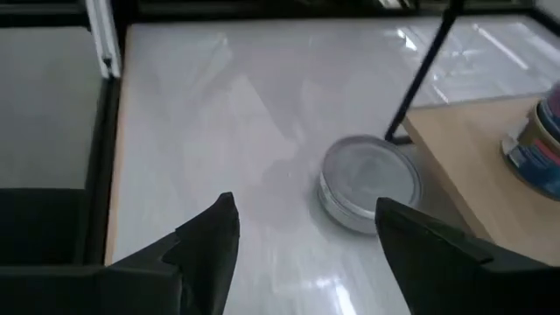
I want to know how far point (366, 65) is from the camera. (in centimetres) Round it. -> It's about 38 centimetres away.
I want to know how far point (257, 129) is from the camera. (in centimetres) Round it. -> Depth: 29 centimetres.
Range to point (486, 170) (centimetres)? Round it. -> About 23 centimetres from the camera.
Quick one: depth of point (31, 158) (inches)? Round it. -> Somewhere near 10 inches.
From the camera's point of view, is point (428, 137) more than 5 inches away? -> yep
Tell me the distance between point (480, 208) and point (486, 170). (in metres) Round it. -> Around 0.05 metres.
